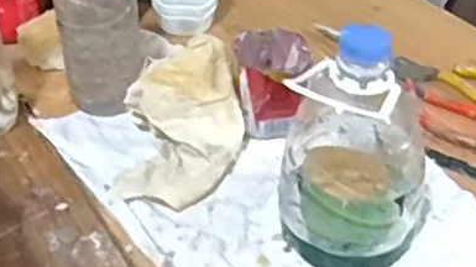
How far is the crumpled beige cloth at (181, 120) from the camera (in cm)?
61.5
